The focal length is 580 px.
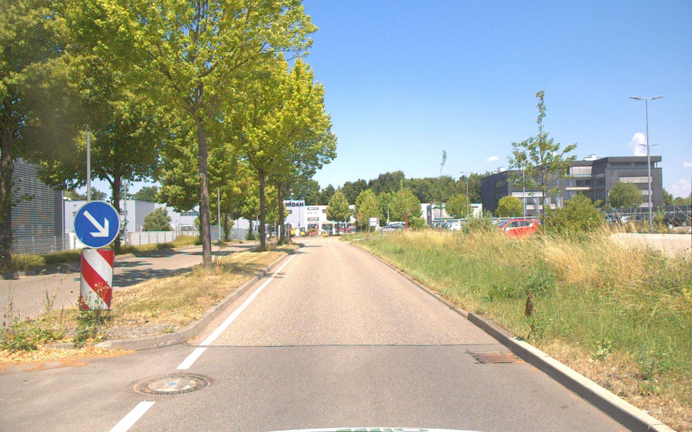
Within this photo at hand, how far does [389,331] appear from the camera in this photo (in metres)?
8.02

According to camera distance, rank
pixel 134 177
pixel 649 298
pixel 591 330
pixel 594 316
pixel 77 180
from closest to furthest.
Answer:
pixel 591 330, pixel 594 316, pixel 649 298, pixel 77 180, pixel 134 177

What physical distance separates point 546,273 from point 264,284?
7.14 m

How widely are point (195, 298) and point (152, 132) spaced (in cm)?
1454

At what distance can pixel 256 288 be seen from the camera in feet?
44.4

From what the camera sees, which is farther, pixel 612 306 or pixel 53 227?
pixel 53 227

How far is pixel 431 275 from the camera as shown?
46.9ft

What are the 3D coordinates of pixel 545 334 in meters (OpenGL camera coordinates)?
(2.24, -1.35, -6.72)

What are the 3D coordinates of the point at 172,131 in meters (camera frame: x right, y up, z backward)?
(-7.65, 3.29, -24.90)

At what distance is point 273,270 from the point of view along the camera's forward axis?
18682mm

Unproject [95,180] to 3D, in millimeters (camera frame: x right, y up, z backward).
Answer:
(-12052, 1416, -27397)

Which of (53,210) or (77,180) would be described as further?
(53,210)

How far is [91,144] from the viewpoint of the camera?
23059 mm

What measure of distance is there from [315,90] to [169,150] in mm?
6960

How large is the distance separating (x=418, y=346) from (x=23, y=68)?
13.4 m

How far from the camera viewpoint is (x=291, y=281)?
15.0 m

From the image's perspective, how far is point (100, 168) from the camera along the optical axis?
2584 cm

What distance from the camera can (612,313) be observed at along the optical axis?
770cm

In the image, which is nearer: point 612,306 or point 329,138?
point 612,306

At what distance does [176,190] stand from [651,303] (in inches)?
1483

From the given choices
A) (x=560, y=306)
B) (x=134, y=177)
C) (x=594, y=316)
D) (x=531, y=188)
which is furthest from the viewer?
(x=134, y=177)

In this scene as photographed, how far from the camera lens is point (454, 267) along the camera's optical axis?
14.9 meters

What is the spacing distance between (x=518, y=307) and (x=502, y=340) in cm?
151
